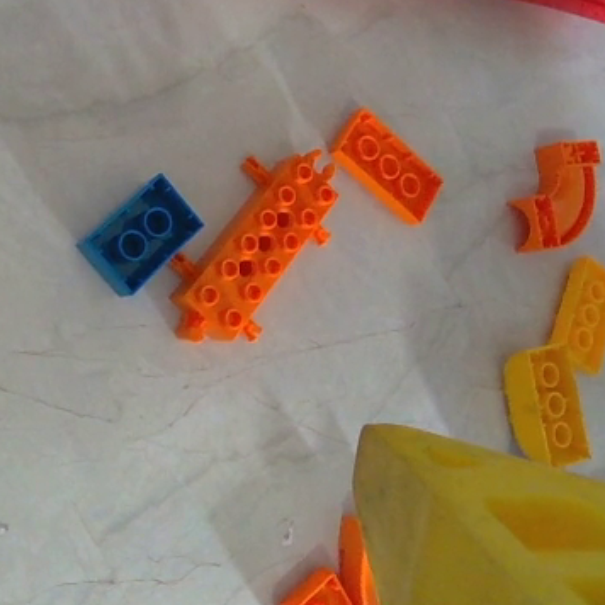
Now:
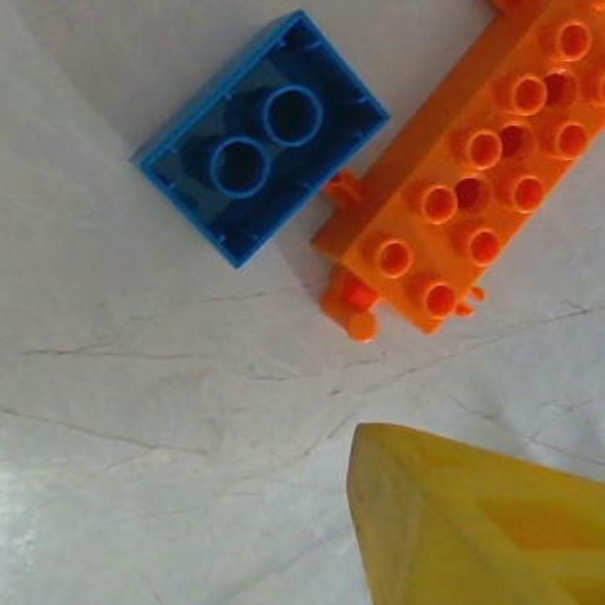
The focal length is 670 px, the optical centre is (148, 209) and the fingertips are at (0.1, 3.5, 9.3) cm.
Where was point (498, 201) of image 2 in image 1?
[260, 270]
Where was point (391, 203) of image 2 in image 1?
[208, 269]
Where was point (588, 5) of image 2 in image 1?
[293, 180]
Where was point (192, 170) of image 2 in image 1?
[107, 249]
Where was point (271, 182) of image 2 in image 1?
[147, 254]
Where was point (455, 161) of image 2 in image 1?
[237, 250]
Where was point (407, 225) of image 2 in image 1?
[215, 279]
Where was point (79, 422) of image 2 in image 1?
[40, 397]
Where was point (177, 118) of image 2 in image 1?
[101, 222]
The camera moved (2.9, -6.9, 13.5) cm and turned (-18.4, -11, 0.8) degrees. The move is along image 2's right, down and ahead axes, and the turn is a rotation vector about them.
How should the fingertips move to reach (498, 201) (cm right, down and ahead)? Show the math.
In image 1: (260, 270)
Lens distortion: small
Without the rotation = (260, 270) rotated by (18.4, 11, -0.8) degrees = (403, 46)
Disparity in y = 46 - 201 = -155 px
Pixels from centre = 46 - 209 = -163 px
Depth = (focal length · move down - pixels from centre · move ahead) / disparity = (670 · (-6.9) - (-163) · 13.5) / (-155) = (-4623 - (-2200.5)) / (-155) = -2422.5 / (-155) = 15.6 cm
Right of the camera = (x - centre x) · depth / focal length = (498 - 148) · 15.6 / 670 = 8.1 cm
Down from the camera = (y - centre y) · depth / focal length = (201 - 209) · 15.6 / 670 = -0.2 cm
Offset = (right, down, depth) - fingertips = (8.1, -0.2, 15.6) - (0.1, 3.5, 9.3) = (8.0, -3.7, 6.3) cm
Between the fingers? no
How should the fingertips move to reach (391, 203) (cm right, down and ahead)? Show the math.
In image 1: (208, 269)
Lens distortion: small
Without the rotation = (208, 269) rotated by (18.4, 11, -0.8) degrees = (345, 46)
Disparity in y = 46 - 203 = -157 px
Pixels from centre = 46 - 209 = -163 px
Depth = (focal length · move down - pixels from centre · move ahead) / disparity = (670 · (-6.9) - (-163) · 13.5) / (-157) = (-4623 - (-2200.5)) / (-157) = -2422.5 / (-157) = 15.4 cm
Right of the camera = (x - centre x) · depth / focal length = (391 - 148) · 15.4 / 670 = 5.6 cm
Down from the camera = (y - centre y) · depth / focal length = (203 - 209) · 15.4 / 670 = -0.1 cm
Offset = (right, down, depth) - fingertips = (5.6, -0.1, 15.4) - (0.1, 3.5, 9.3) = (5.5, -3.6, 6.1) cm
Between the fingers? no
